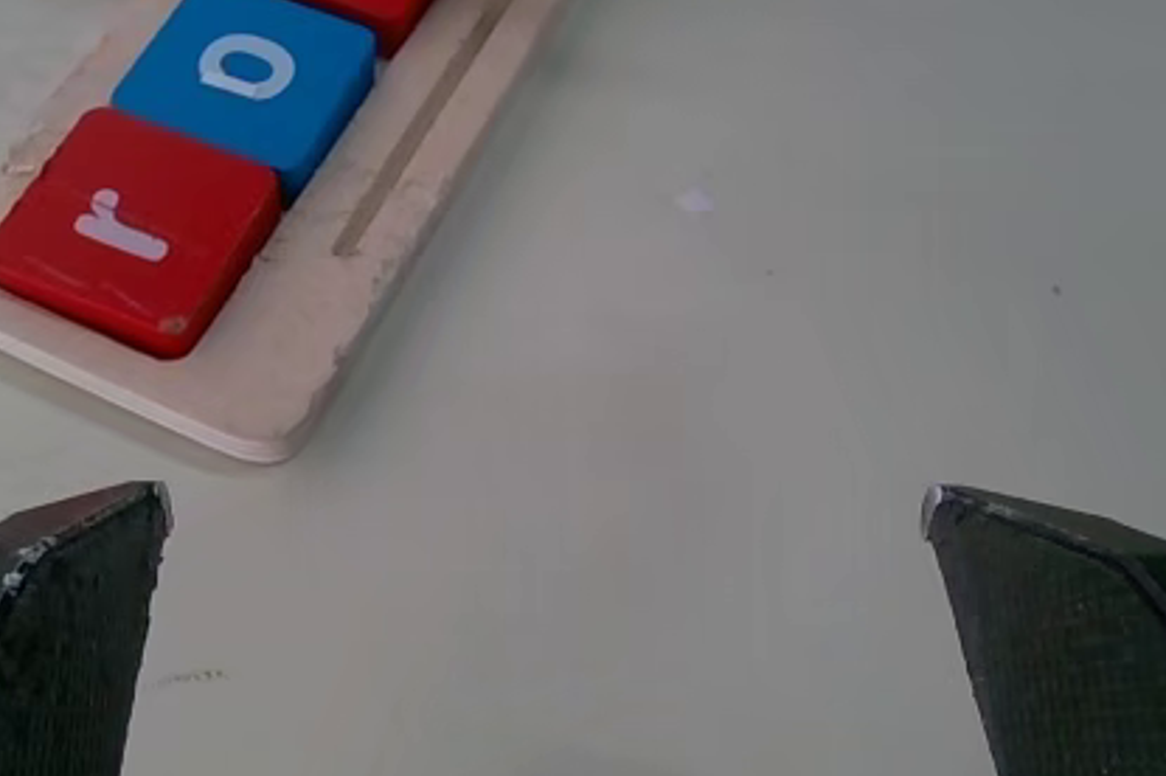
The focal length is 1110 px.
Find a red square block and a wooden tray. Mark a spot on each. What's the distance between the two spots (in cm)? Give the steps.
Red square block: pixel (133, 237), depth ≈ 15.3 cm
Wooden tray: pixel (254, 386), depth ≈ 14.9 cm
Offset in the image plane ≈ 2.7 cm
Depth offset = 15.3 - 14.9 = 0.4 cm
Distance = √(offset in the image plane² + depth offset²) = √(2.7² + 0.4²) = 2.7 cm
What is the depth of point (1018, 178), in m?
0.183
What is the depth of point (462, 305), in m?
0.163
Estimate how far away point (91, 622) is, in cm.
8.1
